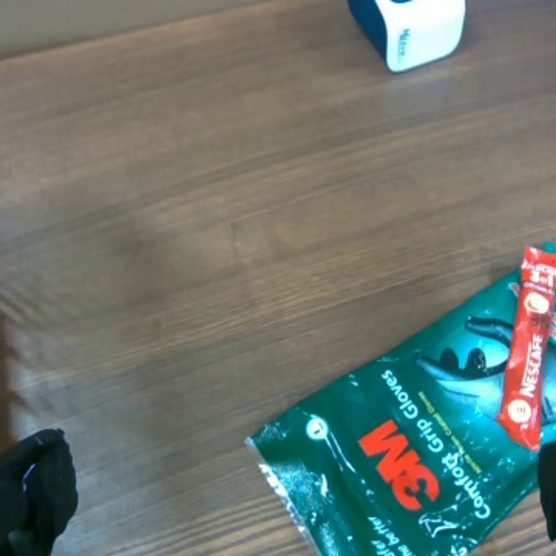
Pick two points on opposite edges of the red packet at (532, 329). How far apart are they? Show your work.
True size ≈ 14.9 cm
Endpoints: (517, 442), (543, 250)
Size in the image = √((543 − 517)² + (442 − 250)²) = 194 px
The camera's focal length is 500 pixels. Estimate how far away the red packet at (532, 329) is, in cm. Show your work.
Distance = focal length × true size / size in the image = 500 × 14.9 / 194 = 38.4 cm
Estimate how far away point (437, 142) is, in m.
0.48
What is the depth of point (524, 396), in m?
0.35
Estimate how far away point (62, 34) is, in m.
0.53
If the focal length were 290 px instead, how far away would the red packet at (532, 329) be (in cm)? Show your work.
Distance = focal length × true size / size in the image = 290 × 14.9 / 194 = 22.3 cm
